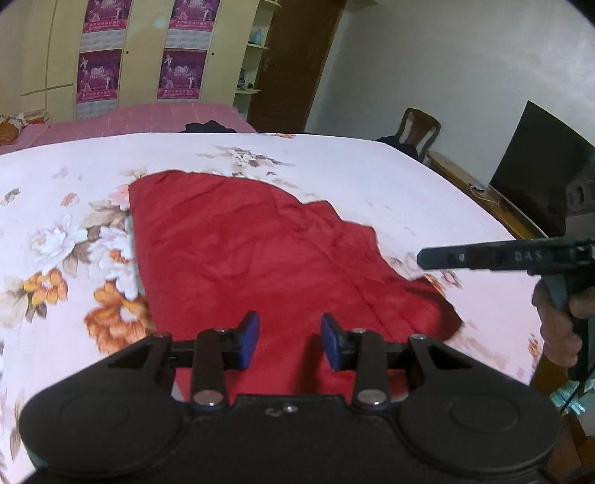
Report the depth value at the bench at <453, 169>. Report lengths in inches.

66.1

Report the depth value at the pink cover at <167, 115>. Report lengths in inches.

57.4

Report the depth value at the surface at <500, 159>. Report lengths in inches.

58.7

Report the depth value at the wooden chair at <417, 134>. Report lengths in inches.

83.1

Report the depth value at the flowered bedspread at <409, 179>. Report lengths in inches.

29.3

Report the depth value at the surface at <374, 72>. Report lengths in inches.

93.1

